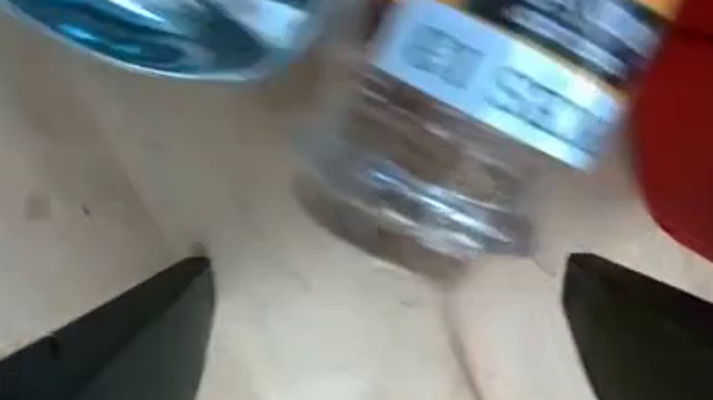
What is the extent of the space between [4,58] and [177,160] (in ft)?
0.099

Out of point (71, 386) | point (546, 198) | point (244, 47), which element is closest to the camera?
point (71, 386)

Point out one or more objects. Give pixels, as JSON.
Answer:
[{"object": "orange label", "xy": [497, 41]}]

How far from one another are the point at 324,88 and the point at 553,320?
2.61 inches

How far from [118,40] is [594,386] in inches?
3.61

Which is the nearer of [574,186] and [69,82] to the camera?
[69,82]

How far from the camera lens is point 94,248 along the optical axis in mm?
104

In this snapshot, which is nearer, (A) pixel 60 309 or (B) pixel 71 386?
(B) pixel 71 386

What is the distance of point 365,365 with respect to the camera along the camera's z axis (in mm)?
120

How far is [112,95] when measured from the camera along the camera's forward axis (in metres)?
0.096

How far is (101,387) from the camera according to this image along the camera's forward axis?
0.067 m

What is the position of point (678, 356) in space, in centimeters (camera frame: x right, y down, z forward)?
(4.1, 2.0, 7.8)

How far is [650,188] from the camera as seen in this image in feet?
0.375

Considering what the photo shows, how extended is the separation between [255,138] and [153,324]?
0.036 meters

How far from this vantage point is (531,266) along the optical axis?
0.389ft

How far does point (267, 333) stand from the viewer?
115mm

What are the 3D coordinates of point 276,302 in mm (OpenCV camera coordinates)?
(-15, 19, 113)

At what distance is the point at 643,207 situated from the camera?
4.65 inches
